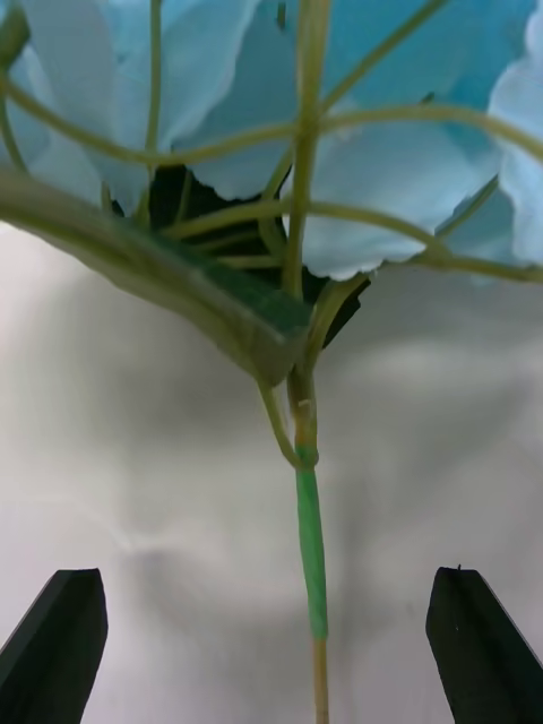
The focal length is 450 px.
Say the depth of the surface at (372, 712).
12 cm

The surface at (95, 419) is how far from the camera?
12 cm

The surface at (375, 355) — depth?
11 cm

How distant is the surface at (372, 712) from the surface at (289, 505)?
7 cm

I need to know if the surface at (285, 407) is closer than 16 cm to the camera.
Yep

